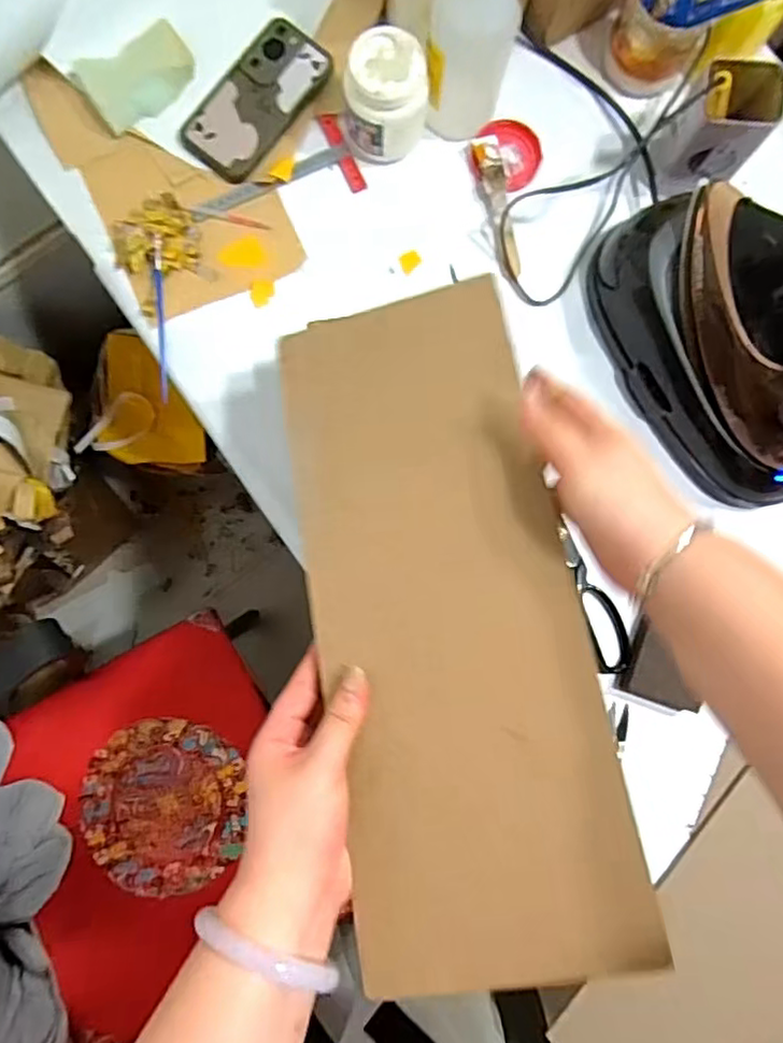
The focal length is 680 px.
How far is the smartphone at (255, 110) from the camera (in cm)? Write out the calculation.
Edges: (310, 37), (204, 165)
Real size parallel to the image plane ~ 16.5 cm
Size in the image = sqrt((310 - 204)**2 + (165 - 37)**2) = 166 px
Distance = focal length * real size / size in the image = 680 * 16.5 / 166 = 67.6 cm
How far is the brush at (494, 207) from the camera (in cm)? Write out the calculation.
Edges: (480, 140), (519, 276)
Real size parallel to the image plane ~ 14.0 cm
Size in the image = sqrt((519 - 480)**2 + (276 - 140)**2) = 141 px
Distance = focal length * real size / size in the image = 680 * 14.0 / 141 = 67.5 cm
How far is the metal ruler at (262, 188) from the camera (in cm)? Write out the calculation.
Edges: (193, 218), (346, 148)
Real size parallel to the image plane ~ 16.8 cm
Size in the image = sqrt((346 - 193)**2 + (218 - 148)**2) = 168 px
Distance = focal length * real size / size in the image = 680 * 16.8 / 168 = 68.0 cm
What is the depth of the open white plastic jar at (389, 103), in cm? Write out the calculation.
Edges: (386, 24), (383, 164)
Real size parallel to the image plane ~ 13.1 cm
Size in the image = sqrt((386 - 383)**2 + (164 - 24)**2) = 140 px
Distance = focal length * real size / size in the image = 680 * 13.1 / 140 = 63.6 cm
